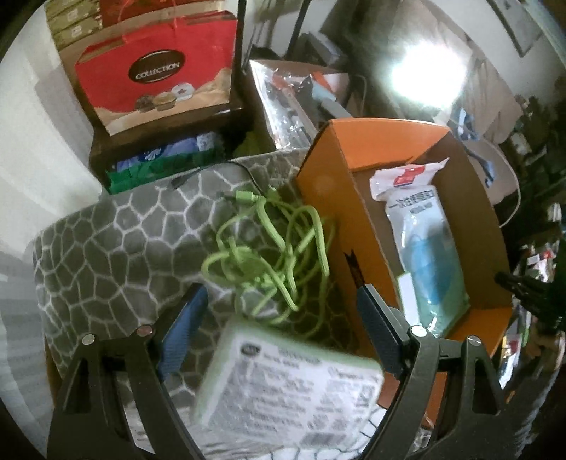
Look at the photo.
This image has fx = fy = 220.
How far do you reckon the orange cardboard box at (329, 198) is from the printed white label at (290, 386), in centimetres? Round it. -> 15 centimetres
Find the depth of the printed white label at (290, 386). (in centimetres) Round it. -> 11 centimetres
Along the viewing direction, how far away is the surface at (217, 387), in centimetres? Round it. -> 10 centimetres
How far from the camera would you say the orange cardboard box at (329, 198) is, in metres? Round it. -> 0.18 metres
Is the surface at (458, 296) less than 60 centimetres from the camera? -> yes
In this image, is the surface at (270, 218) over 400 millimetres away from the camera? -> no
